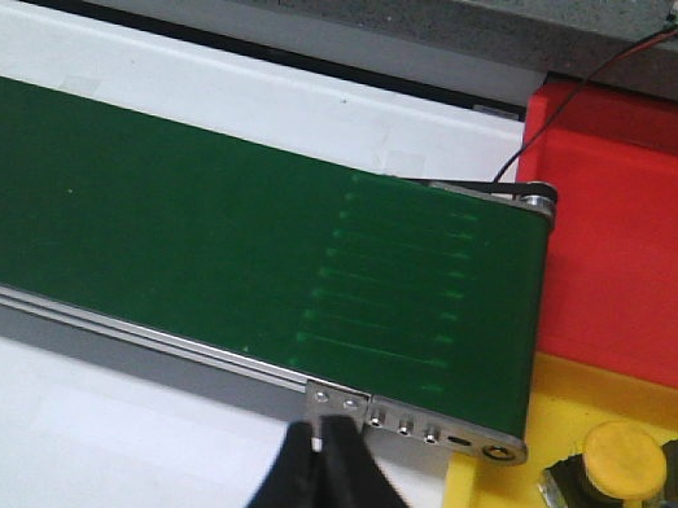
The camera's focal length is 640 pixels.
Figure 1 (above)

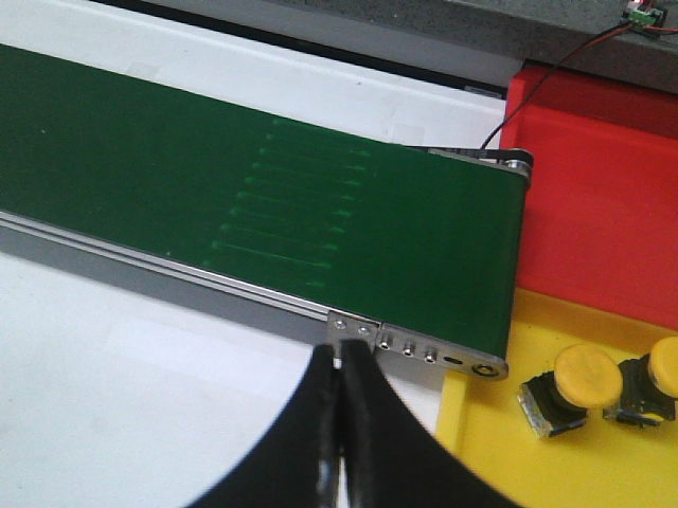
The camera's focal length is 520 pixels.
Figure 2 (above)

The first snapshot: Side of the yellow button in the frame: right.
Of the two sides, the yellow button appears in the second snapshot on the right.
